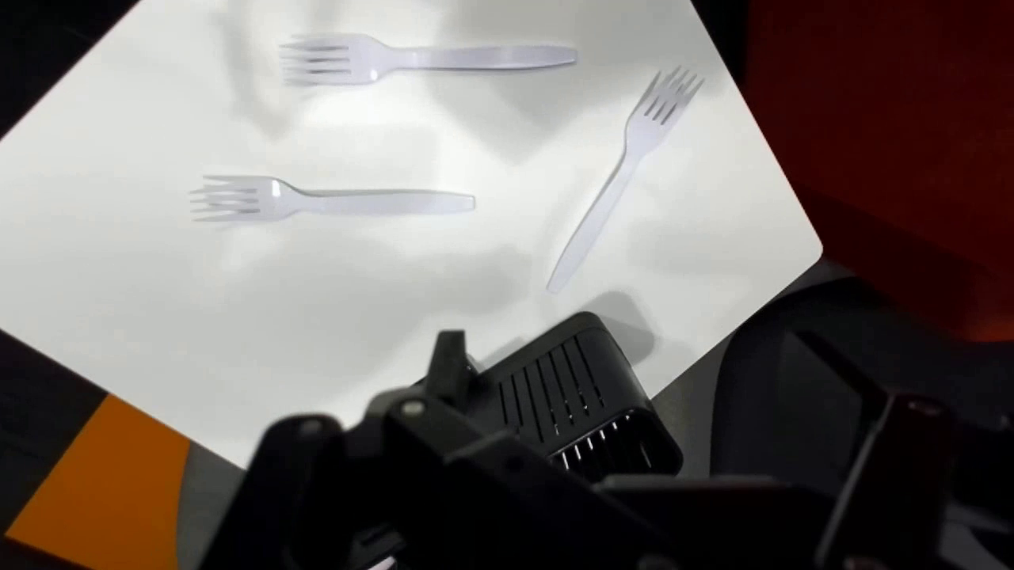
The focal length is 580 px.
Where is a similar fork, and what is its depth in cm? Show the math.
Position in the image: (336, 58)
Endpoints: (281, 59), (576, 59)
Size in pixels = 576 - 281 = 295 px
Physical size ~ 16.3 cm
Depth = focal length * physical size / size in pixels = 580 * 16.3 / 295 = 32.0 cm
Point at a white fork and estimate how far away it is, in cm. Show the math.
Position in the image: (670, 92)
Endpoints: (557, 259), (685, 70)
Size in pixels = sqrt((685 - 557)**2 + (259 - 70)**2) = 228 px
Physical size ~ 13.7 cm
Depth = focal length * physical size / size in pixels = 580 * 13.7 / 228 = 34.9 cm
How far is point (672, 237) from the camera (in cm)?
38.7
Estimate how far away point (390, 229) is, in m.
0.362
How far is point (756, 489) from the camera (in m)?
0.095
